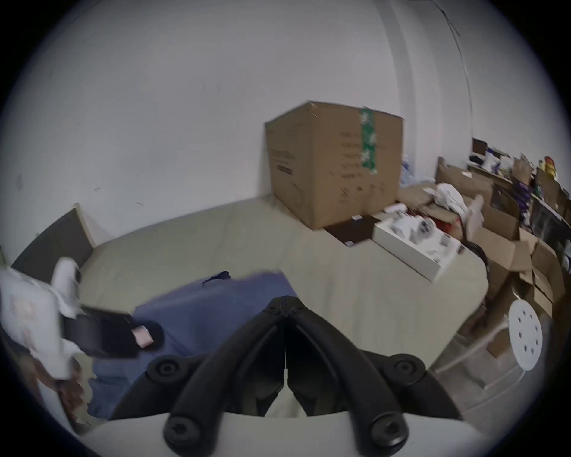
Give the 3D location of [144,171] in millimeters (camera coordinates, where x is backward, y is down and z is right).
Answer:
(-806, -360, -896)

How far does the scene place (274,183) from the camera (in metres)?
1.086

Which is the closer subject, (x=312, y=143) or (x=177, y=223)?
(x=312, y=143)

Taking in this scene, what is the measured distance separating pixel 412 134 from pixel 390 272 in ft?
6.025

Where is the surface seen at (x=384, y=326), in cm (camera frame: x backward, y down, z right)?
(-29.5, 21.5, 21.7)

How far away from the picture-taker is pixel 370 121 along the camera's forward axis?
1.814 ft

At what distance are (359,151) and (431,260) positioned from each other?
18.58 inches

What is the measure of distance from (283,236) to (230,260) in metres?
0.226

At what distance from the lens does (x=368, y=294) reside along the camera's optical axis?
381mm

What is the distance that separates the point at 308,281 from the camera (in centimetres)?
45.1

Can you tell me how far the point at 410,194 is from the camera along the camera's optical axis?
0.827 m

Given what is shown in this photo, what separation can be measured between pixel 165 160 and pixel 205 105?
0.418 m

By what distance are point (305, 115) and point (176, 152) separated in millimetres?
823

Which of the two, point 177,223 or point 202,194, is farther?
point 202,194

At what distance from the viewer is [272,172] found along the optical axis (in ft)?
3.457

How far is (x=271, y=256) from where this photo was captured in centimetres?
56.3

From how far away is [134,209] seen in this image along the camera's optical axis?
860 millimetres

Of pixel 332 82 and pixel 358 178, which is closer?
pixel 358 178

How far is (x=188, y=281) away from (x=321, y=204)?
554 millimetres

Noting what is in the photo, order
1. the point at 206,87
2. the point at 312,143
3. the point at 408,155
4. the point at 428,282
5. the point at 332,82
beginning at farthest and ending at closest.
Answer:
the point at 408,155, the point at 332,82, the point at 206,87, the point at 312,143, the point at 428,282

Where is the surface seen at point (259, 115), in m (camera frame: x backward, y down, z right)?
(-0.932, -0.719, -0.164)

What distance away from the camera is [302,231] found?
0.699 metres

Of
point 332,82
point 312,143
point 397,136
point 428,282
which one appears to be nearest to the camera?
point 428,282
